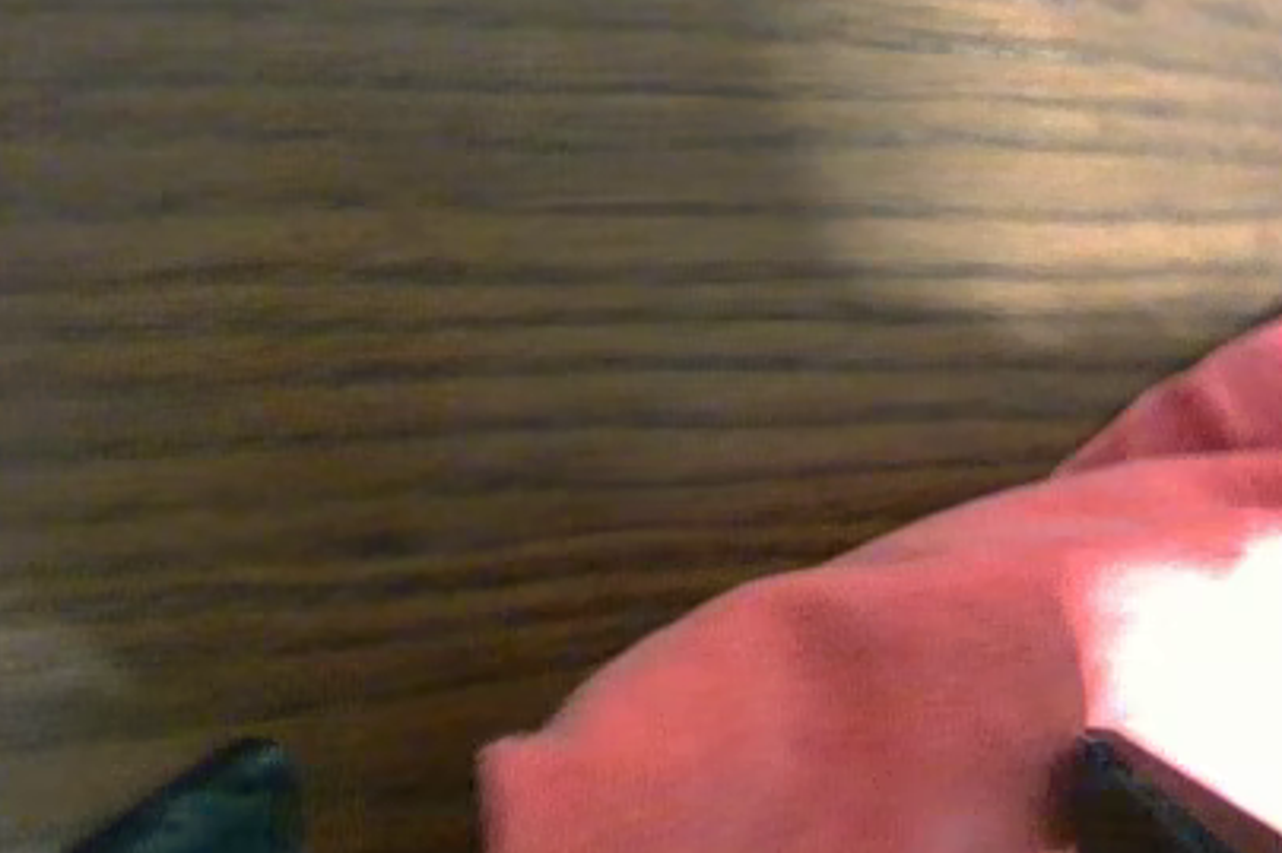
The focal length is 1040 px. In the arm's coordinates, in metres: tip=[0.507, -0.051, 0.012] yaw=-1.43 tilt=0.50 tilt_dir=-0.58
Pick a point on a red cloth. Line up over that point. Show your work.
Red cloth: at (829, 772)
Where the gripper would land: (666, 788)
Gap right in the image ≈ 0.011 m
Gap up in the image ≈ 0.005 m
Image right, in the arm's axes = (cos(yaw), sin(yaw)) = (cos(-1.43), sin(-1.43)) = (0.140, -0.990)
Image up, in the arm's axes = (-sin(yaw), cos(yaw)) = (0.990, 0.140)
Move = gap right × image right + gap up × image up = 0.011 × (0.140, -0.990) + 0.005 × (0.990, 0.140) = (0.006, -0.010) m
Target = tip + move = (0.507, -0.051) + (0.006, -0.010) = (0.513, -0.061) m
Length of the move = √(0.006² + (-0.010)²) = 0.012 m
Lined up before the move (within 0.02 m)? 0.012 < 0.02, so yes
